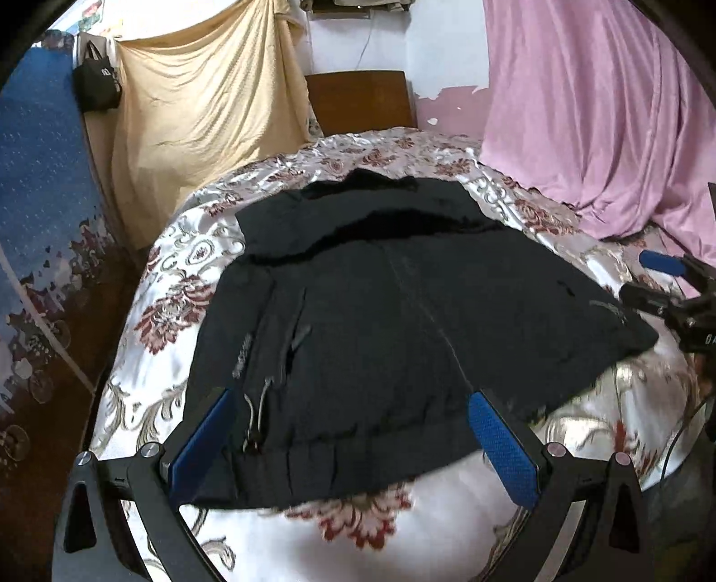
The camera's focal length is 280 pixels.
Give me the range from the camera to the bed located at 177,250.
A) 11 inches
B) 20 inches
B
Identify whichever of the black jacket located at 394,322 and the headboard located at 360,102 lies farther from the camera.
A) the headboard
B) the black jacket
A
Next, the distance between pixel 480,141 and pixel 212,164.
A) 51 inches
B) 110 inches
A
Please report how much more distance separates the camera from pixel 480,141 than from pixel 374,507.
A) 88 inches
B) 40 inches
B
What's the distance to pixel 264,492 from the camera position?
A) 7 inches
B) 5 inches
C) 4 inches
B
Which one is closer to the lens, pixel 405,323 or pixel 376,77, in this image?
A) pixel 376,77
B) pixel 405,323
B
